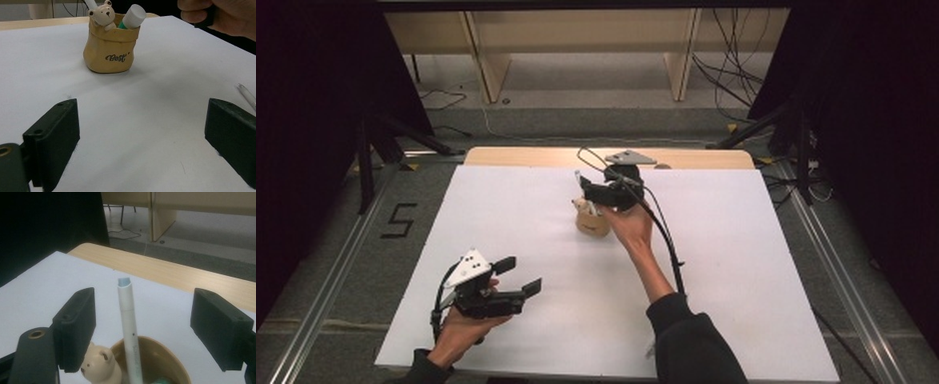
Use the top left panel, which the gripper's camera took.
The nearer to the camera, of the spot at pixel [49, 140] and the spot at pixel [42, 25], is the spot at pixel [49, 140].
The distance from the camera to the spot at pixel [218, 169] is 19.0 cm.
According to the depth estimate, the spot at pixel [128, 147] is 18.9 cm from the camera.
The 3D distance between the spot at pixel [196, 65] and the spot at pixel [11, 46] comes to 35.7 cm.
